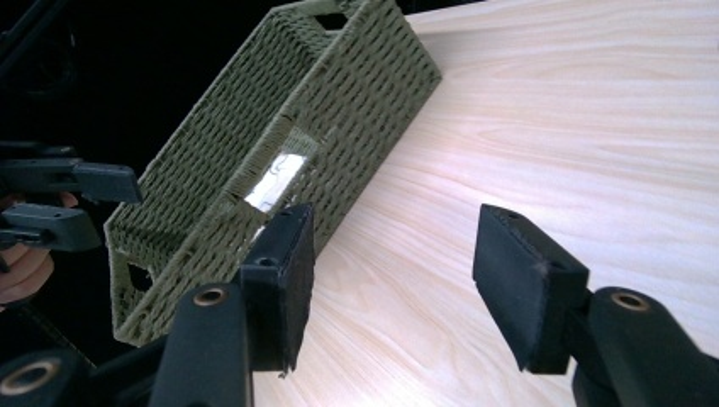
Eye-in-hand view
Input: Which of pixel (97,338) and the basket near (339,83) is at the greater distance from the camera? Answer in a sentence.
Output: It would be pixel (97,338).
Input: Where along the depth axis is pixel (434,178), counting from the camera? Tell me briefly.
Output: About 33.5 cm from the camera.
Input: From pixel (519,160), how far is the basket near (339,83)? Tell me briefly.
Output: Close to 17.0 cm.
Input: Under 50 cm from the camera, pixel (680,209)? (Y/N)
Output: Y
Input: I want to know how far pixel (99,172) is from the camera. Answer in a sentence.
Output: It's 23.0 cm away.
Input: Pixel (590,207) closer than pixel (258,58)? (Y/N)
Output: Y
